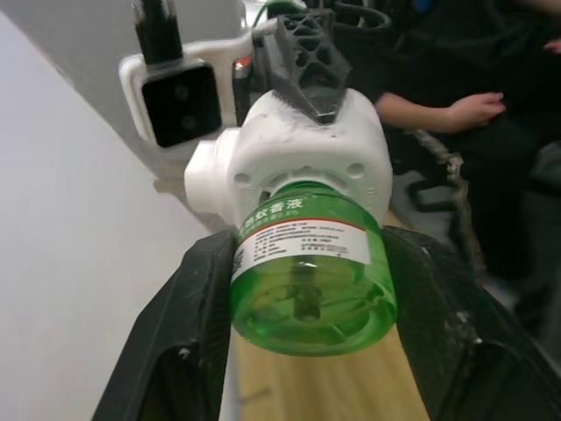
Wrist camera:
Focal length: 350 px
[request] How far does the bottle seen at (307, 277) lie from the point of view of this shot? Answer in mm. No need to be exact.
[reply] ~75 millimetres
[request] Give me the depth of the point at (318, 91). Answer in mm. No need to be exact.
[reply] ~106 millimetres
[request] Could you estimate how far the point at (301, 226) is from the camera? Answer in mm. No need to be exact.
[reply] ~81 millimetres
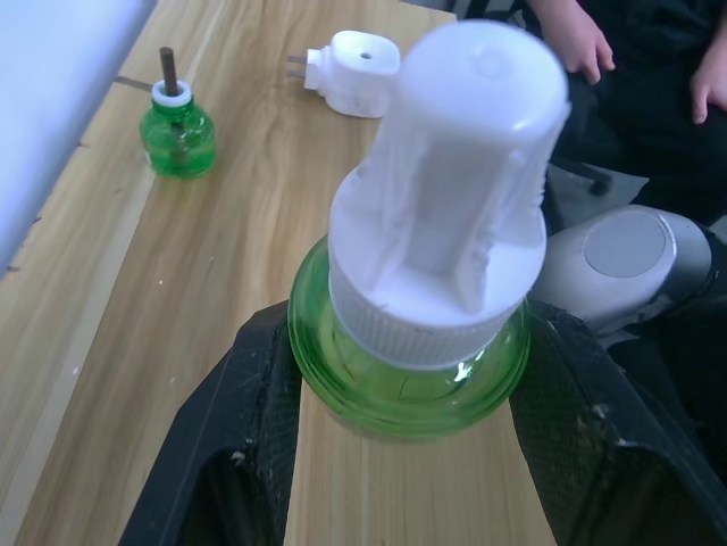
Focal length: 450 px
[request] How far does the point at (138, 388) lie from the point of view of this shot? Answer in mm. No need to be exact.
[reply] ~211 millimetres
[request] Give me the depth of the mosquito repellent heater seen at (352, 71). Answer in mm. No need to be exact.
[reply] ~290 millimetres
[request] Could you estimate how far the point at (352, 49) is from the camera? Answer in mm. No need to be exact.
[reply] ~293 millimetres
